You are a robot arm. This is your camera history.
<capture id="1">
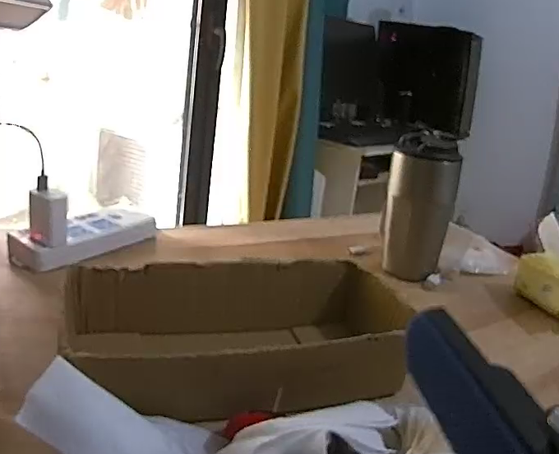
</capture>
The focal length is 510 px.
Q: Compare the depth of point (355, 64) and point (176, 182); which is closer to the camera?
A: point (176, 182)
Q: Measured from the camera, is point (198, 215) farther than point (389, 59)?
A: no
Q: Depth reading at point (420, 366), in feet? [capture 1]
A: 0.4 feet
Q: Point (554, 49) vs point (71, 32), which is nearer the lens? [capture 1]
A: point (71, 32)
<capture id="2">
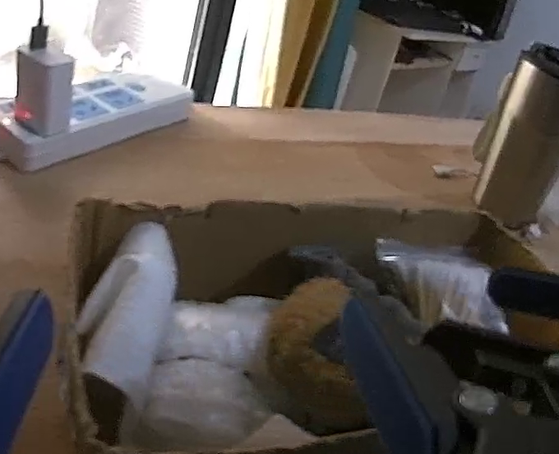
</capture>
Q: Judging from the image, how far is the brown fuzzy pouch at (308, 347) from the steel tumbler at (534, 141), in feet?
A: 1.1 feet
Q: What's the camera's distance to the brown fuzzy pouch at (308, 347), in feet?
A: 0.6 feet
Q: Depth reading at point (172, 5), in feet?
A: 5.0 feet
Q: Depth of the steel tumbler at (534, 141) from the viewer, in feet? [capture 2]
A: 1.4 feet
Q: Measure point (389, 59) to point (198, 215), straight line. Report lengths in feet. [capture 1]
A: 3.6 feet
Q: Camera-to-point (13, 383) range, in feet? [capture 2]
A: 0.3 feet
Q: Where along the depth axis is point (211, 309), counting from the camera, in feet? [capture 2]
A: 0.7 feet
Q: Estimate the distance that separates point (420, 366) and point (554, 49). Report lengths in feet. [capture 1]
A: 7.8 feet
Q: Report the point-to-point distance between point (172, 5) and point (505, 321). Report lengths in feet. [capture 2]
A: 5.1 feet
